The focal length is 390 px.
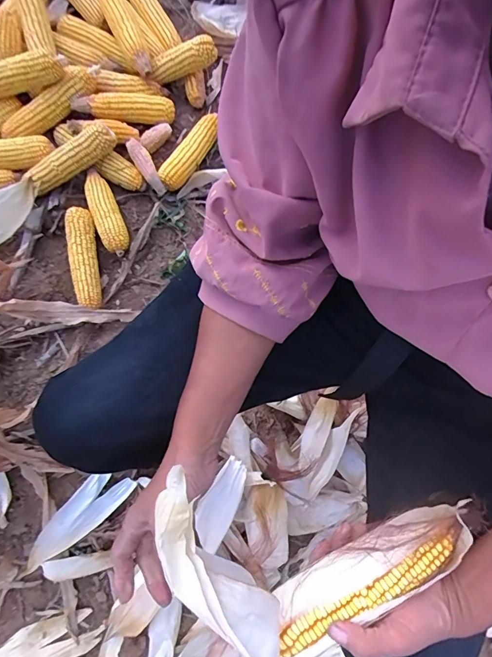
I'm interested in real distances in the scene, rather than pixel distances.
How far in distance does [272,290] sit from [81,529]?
0.61 metres

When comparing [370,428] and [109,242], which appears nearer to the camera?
[370,428]

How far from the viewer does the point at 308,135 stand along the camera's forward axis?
0.715 feet

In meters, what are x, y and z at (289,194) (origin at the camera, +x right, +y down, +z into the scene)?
(0.032, -0.096, 0.287)

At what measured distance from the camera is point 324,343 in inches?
15.98

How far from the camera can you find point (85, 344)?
805 millimetres

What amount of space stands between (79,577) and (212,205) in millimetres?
725

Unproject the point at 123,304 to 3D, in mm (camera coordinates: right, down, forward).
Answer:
(-255, -47, 833)

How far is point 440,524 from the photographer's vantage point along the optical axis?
11.94 inches

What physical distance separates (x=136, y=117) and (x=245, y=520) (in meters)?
0.85

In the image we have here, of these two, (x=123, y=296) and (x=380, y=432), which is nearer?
(x=380, y=432)

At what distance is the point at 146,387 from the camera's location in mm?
356

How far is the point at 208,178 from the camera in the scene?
88.6cm

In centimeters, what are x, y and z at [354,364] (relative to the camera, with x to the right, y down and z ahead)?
(11.2, 3.8, 39.3)

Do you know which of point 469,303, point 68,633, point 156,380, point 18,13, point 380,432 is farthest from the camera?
point 18,13

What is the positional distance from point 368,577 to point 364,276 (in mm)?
236

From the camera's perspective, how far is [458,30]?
0.459 feet

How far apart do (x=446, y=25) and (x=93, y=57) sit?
0.97 metres

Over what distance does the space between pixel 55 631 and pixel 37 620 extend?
0.04 m

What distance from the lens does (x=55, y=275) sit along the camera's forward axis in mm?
833

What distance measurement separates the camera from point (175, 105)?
91.5cm

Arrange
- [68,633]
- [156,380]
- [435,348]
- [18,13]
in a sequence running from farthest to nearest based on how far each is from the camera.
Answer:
[18,13]
[68,633]
[156,380]
[435,348]

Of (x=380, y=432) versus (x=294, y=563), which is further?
(x=294, y=563)
